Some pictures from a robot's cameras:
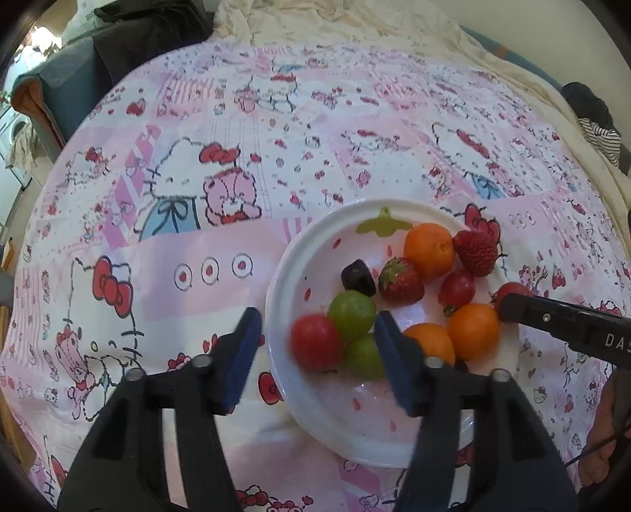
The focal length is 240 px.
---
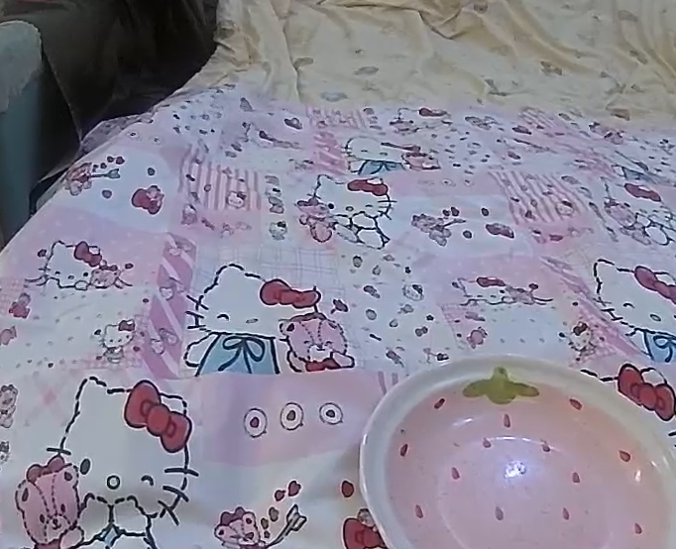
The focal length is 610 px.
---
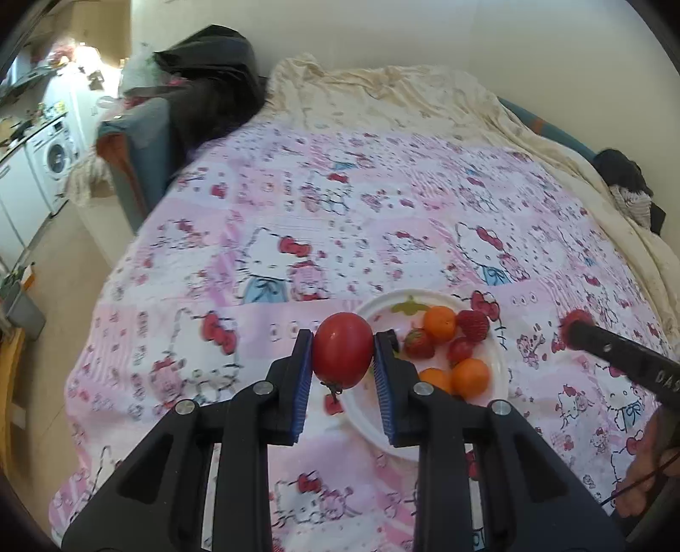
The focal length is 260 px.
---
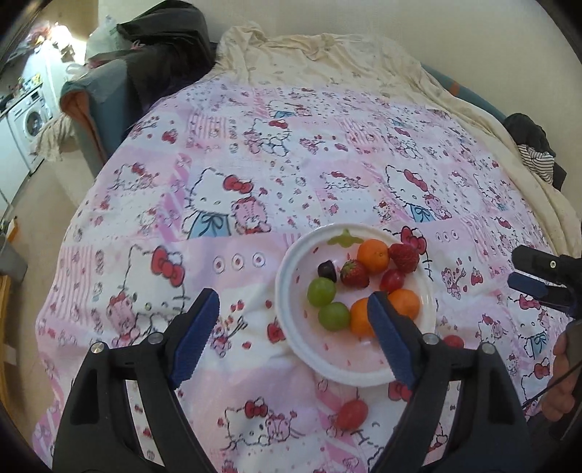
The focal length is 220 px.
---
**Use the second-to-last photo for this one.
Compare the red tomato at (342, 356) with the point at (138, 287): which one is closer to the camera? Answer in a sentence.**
It's the red tomato at (342, 356).

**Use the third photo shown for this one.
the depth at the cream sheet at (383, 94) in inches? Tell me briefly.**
41.7 inches.

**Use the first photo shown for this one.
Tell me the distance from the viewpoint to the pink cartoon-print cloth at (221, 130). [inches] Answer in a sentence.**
The pink cartoon-print cloth at (221, 130) sits about 9.0 inches away.

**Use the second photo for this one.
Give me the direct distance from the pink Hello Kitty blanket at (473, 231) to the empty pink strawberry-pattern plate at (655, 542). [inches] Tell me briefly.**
About 13.5 inches.

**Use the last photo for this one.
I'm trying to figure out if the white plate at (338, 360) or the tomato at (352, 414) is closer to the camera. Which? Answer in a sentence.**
That's the tomato.

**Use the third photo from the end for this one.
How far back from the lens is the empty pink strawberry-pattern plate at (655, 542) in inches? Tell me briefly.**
11.2 inches from the camera.

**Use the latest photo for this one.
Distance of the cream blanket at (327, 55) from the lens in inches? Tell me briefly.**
Close to 37.1 inches.

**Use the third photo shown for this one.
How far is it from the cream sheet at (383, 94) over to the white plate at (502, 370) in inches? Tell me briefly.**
roughly 50.4 inches

